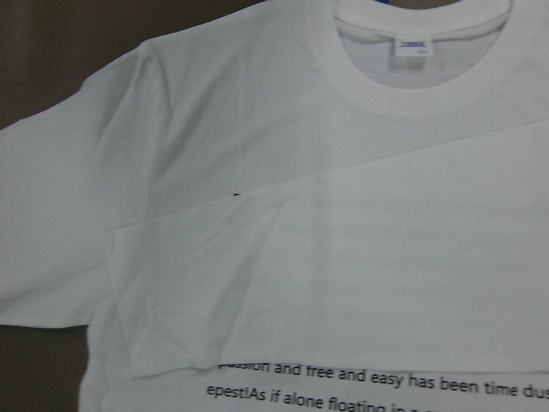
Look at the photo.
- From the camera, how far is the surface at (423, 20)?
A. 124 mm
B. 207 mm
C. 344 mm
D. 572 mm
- C
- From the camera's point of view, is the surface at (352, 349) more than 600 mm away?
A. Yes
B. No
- B
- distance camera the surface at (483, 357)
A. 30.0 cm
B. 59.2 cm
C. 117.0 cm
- A
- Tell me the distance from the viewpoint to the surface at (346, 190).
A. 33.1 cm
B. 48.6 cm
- A
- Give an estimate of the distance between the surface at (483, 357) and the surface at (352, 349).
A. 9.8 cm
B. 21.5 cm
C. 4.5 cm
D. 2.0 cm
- A
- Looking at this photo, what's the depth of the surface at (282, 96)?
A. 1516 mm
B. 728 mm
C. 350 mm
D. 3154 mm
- C
